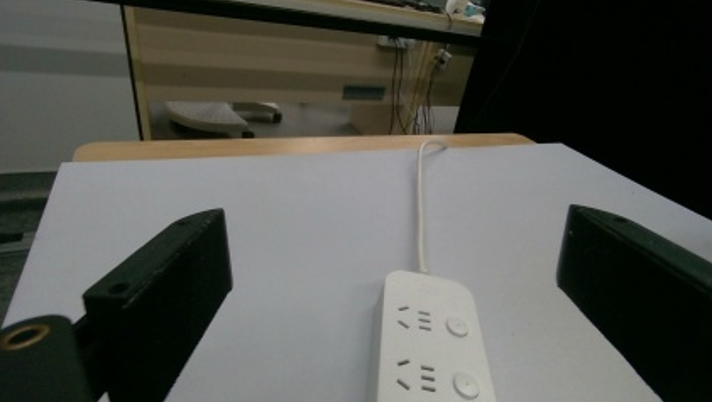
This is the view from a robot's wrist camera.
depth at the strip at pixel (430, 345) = 226 mm.
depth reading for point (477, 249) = 375 mm.
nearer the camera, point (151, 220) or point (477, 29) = Point (151, 220).
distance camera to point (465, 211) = 436 mm.
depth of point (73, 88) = 1157 mm.
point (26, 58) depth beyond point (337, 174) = 614 mm.
